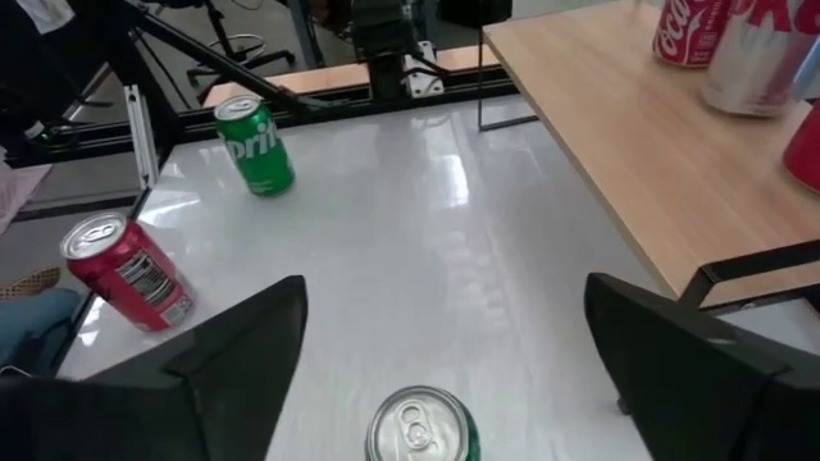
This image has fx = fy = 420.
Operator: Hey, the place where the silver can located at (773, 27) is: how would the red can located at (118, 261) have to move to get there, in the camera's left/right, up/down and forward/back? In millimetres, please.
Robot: right 503; up 166; back 82
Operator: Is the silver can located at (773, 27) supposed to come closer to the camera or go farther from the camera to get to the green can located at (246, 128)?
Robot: farther
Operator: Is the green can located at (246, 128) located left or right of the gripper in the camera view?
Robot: left
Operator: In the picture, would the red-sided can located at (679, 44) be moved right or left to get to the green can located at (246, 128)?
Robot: left
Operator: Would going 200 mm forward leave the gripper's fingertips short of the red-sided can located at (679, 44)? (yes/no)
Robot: yes
